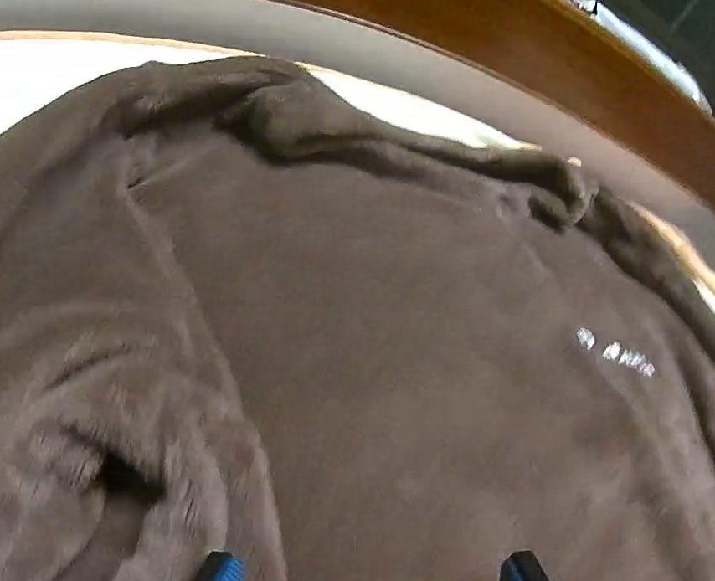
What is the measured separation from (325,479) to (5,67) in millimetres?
431

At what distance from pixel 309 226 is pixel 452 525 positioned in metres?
0.162

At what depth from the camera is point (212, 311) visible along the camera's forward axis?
0.676 feet

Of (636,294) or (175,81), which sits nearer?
(175,81)

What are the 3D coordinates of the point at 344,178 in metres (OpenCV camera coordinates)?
(-0.008, -0.068, 0.309)

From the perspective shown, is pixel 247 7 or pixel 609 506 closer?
pixel 609 506

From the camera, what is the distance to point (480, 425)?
21.4 cm

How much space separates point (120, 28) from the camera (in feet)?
1.339

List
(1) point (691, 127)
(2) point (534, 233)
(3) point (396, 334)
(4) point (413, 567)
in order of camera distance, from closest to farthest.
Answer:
(4) point (413, 567)
(3) point (396, 334)
(2) point (534, 233)
(1) point (691, 127)

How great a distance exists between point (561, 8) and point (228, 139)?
1.302 feet

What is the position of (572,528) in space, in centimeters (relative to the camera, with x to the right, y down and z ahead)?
(9.4, 9.8, 19.1)

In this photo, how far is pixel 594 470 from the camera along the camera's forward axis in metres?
0.219

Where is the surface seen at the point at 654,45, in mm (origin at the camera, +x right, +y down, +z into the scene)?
(392, -365, 570)

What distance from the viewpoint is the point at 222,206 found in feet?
0.832

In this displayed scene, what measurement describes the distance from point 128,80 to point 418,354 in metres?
0.208

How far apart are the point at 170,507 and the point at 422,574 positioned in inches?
3.55

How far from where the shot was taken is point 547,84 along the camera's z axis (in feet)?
1.737

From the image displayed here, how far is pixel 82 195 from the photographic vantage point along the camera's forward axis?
0.199 meters

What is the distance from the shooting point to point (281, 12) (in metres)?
0.441

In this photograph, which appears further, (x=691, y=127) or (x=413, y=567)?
(x=691, y=127)

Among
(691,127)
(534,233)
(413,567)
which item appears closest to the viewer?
(413,567)

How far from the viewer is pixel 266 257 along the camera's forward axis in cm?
23.9

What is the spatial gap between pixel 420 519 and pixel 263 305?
109 mm
